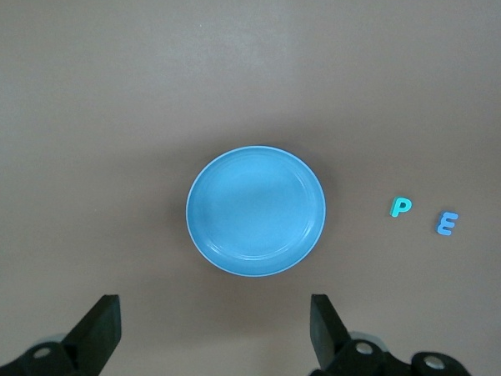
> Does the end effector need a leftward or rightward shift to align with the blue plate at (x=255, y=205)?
right
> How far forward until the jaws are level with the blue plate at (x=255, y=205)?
31.4 cm
